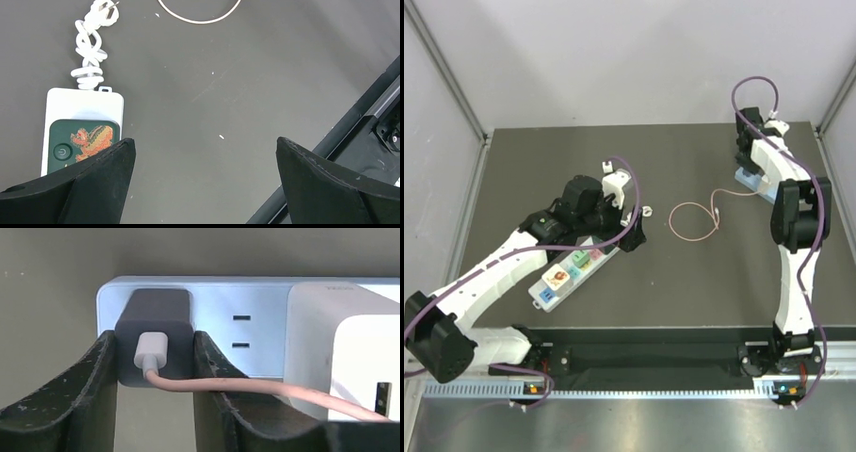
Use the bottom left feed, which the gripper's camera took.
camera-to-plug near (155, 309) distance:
142 mm.
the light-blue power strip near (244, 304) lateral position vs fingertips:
Right by 39 mm.
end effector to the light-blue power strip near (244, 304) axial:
23 mm.
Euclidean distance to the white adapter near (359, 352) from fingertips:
71 mm.
